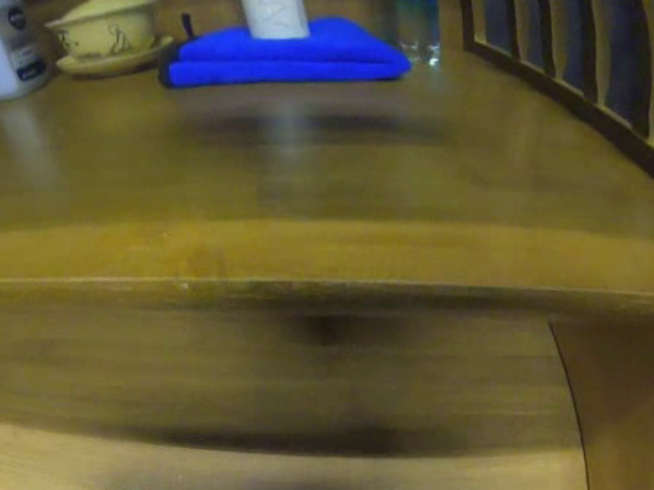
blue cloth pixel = <288, 53>
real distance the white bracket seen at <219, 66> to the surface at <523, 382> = No white bracket in this image
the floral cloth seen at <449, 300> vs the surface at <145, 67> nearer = Not in frame
